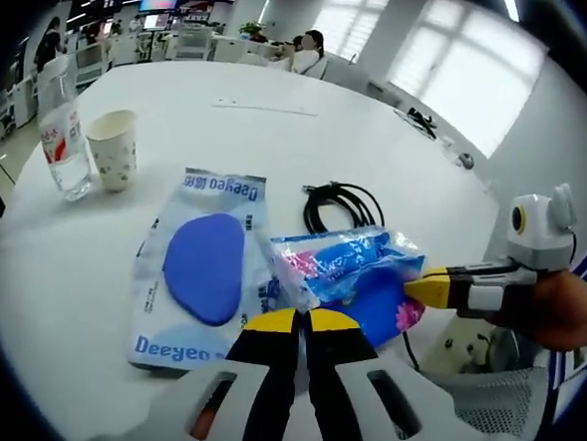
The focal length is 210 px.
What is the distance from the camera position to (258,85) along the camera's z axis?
1.948 ft

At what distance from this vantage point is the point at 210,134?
325mm

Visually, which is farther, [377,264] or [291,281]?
[377,264]

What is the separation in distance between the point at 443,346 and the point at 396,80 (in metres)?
3.058

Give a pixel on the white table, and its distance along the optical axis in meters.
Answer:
[276, 137], 0.382 meters

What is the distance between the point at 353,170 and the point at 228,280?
32.1 cm

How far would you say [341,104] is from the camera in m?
0.743

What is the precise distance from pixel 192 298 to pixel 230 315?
35 millimetres

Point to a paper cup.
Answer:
[113, 149]

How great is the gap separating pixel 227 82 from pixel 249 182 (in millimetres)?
518

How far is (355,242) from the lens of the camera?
6.80 inches

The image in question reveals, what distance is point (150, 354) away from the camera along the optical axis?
0.099 m

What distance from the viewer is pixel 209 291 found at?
162 mm

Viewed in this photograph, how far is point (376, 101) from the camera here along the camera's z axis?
1217 mm

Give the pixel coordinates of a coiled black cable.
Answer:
[343, 208]

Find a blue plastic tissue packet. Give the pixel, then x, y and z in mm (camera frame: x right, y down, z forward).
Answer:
[347,266], at (40, 35, 151)

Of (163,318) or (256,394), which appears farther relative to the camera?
(163,318)

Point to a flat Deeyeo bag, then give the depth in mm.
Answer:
(203, 266), 174 mm

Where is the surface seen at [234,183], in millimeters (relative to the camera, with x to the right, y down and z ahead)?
(-67, -42, 232)

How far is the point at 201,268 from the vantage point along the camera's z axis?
0.563 ft

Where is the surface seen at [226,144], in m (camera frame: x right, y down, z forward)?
(-0.111, -0.124, 0.319)

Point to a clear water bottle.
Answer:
(62, 132)

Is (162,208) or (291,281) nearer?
(291,281)
